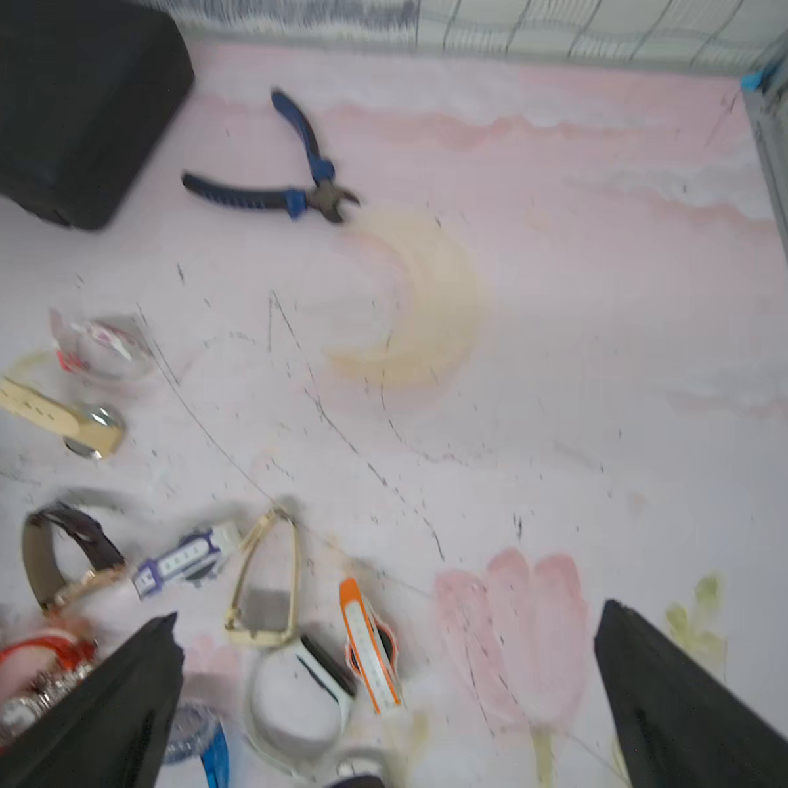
Measured against the claw, the orange-strap watch @ (370, 649) lies left.
For the fingers to point right at the orange-strap watch @ (370, 649), the wrist-cam view says move down.
Along where the gripper points, the separation between its tips and the orange-strap watch @ (370, 649) is 10.2 cm.
